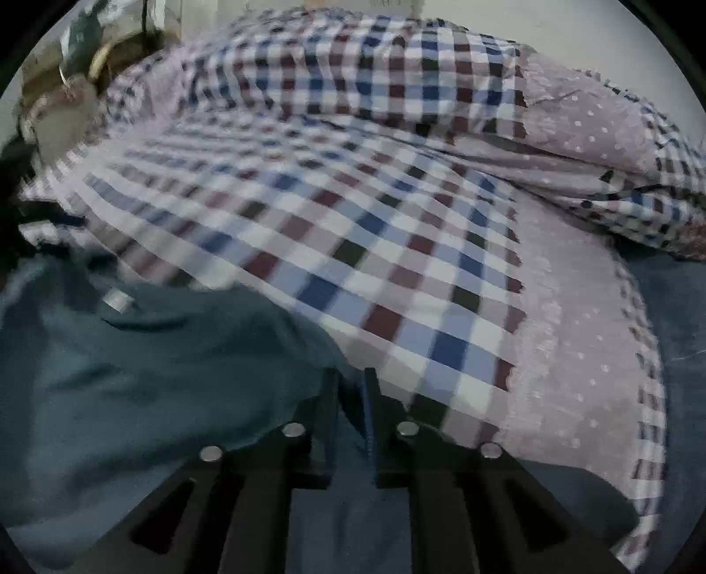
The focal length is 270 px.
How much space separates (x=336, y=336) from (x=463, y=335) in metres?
0.09

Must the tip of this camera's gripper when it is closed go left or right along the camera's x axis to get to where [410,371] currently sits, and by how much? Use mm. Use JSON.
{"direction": "right", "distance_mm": 38}

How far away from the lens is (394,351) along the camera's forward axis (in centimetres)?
17.8

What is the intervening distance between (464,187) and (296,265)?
256 millimetres

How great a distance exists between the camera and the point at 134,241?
21.4 centimetres

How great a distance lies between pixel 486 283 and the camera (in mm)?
222

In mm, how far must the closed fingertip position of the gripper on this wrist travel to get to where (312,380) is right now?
36

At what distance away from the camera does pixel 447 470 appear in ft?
0.20

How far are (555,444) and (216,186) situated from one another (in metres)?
0.41

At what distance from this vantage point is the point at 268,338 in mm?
166

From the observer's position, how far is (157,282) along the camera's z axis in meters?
0.19

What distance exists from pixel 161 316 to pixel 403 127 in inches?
15.42

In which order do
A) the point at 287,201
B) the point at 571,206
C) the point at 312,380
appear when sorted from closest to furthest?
the point at 312,380
the point at 287,201
the point at 571,206

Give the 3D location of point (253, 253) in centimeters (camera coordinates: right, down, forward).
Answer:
(-7.9, -4.3, 21.2)

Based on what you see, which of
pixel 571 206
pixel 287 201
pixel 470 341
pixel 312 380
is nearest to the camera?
pixel 312 380

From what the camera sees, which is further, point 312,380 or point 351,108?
point 351,108

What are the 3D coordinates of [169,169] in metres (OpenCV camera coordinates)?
(-0.271, -0.204, 0.304)

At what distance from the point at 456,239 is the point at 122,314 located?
1.012 ft

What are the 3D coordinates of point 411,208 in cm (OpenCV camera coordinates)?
(6.6, -10.4, 27.5)

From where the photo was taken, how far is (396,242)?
0.790 ft

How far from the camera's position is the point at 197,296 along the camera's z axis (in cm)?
17.4

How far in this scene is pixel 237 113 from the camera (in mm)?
401

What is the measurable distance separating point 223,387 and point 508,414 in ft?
0.62

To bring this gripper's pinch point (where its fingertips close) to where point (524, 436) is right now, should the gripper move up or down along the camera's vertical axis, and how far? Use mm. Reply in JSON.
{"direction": "down", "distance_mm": 57}

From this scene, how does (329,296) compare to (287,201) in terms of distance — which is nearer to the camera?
(329,296)

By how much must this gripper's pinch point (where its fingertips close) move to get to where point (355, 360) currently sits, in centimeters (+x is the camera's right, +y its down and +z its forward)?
(0.3, -0.1, 4.4)

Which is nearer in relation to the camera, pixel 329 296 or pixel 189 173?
pixel 329 296
